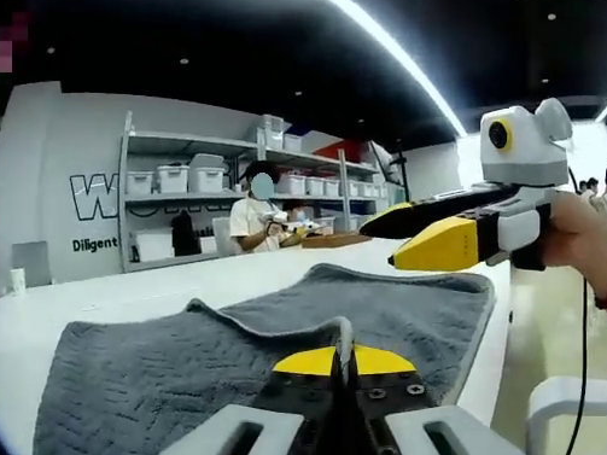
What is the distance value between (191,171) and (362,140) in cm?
370.2

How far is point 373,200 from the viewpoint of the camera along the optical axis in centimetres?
445.4

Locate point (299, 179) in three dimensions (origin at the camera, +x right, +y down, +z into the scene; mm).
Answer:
(-53, -609, 3209)

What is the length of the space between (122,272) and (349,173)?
3.707m

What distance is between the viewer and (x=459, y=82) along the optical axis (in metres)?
2.988

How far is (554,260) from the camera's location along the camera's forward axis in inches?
5.36

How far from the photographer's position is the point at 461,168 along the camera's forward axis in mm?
4625

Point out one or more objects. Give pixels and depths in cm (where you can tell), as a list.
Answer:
- white bench (108, 293)
- grey towel (167, 367): 17.1 cm

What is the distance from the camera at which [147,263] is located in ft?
6.195

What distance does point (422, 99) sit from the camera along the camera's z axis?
351.6 cm

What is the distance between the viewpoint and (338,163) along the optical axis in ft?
12.212

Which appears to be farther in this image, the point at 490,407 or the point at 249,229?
the point at 249,229

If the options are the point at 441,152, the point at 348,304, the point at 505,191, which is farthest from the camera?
the point at 441,152

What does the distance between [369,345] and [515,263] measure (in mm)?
151

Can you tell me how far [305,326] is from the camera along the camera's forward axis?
0.268 meters

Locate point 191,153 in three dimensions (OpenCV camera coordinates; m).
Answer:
(-1.275, -0.814, 2.595)

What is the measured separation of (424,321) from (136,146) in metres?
2.637

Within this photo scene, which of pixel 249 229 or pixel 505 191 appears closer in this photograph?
pixel 505 191
